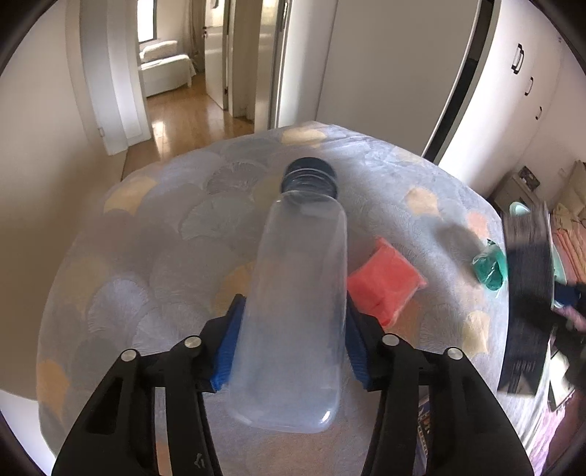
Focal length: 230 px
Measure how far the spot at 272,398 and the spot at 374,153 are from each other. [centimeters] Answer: approx. 26.6 cm
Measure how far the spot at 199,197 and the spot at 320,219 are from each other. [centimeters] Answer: approx. 11.0 cm
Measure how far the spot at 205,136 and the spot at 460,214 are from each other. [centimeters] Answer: approx. 189.9 cm
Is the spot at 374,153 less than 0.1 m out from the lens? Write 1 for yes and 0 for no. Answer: 0
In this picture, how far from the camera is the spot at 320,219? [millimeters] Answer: approx. 124 mm
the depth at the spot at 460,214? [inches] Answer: approx. 8.6 in
